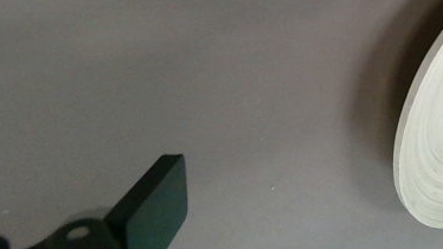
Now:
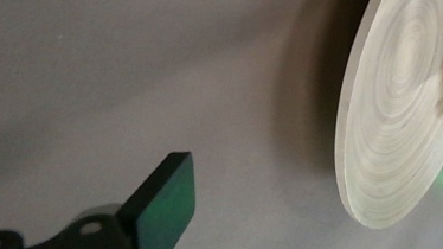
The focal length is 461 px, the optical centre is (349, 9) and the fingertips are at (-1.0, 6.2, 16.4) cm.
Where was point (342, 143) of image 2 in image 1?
[402, 132]
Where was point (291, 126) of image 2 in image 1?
[368, 110]
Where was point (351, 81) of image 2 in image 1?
[419, 81]
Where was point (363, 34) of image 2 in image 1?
[437, 46]
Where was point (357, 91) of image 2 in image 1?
[425, 95]
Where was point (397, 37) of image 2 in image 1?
out of view
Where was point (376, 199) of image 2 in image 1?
[430, 200]
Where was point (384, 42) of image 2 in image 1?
out of view
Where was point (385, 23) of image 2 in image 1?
out of view
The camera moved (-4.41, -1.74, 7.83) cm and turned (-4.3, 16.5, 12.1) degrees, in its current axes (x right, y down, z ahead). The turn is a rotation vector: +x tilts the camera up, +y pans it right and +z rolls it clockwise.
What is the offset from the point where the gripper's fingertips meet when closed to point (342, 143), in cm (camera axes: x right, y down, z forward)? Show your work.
In image 1: (402, 132)
Lens distortion: small
Corrected for the turn = (402, 132) rotated by (4.3, -16.5, -12.1) degrees = (290, 96)
Disparity in x = 290 - 342 = -52 px
Pixels from centre = 290 - 349 = -59 px
Depth = (focal length * move right - pixels from centre * move ahead) / disparity = (461 * (-4.41) - (-59) * 7.83) / (-52) = (-2033.01 - (-461.97)) / (-52) = -1571.04 / (-52) = 30.2 cm
Right of the camera = (x - centre x) * depth / focal length = (342 - 349) * 30.2 / 461 = -0.5 cm
Down from the camera = (y - centre y) * depth / focal length = (143 - 9) * 30.2 / 461 = 8.8 cm
From the fingertips = (right, down, depth) - fingertips = (-0.5, 8.8, 30.2) - (-1.0, 6.2, 16.4) = (0.5, 2.6, 13.8) cm
Between the fingers? no
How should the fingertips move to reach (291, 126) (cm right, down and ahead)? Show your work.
In image 1: (368, 110)
Lens distortion: small
Corrected for the turn = (368, 110) rotated by (4.3, -16.5, -12.1) degrees = (252, 84)
Disparity in y = 84 - 126 = -42 px
Pixels from centre = 84 - 9 = 75 px
Depth = (focal length * move down - pixels from centre * move ahead) / disparity = (461 * (-1.74) - 75 * 7.83) / (-42) = (-802.14 - 587.25) / (-42) = -1389.39 / (-42) = 33.1 cm
Right of the camera = (x - centre x) * depth / focal length = (291 - 349) * 33.1 / 461 = -4.2 cm
Down from the camera = (y - centre y) * depth / focal length = (126 - 9) * 33.1 / 461 = 8.4 cm
From the fingertips = (right, down, depth) - fingertips = (-4.2, 8.4, 33.1) - (-1.0, 6.2, 16.4) = (-3.2, 2.2, 16.7) cm
Between the fingers? no
